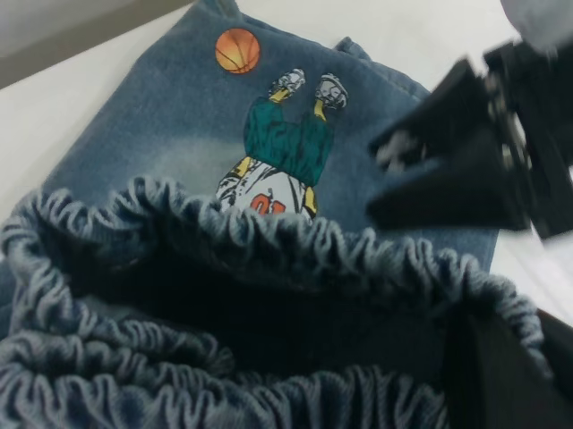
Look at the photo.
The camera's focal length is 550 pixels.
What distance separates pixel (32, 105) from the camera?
approx. 319 mm

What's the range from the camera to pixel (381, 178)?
approx. 392 mm

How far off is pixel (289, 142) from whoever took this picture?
approx. 381 mm

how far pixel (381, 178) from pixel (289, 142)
approx. 71 mm

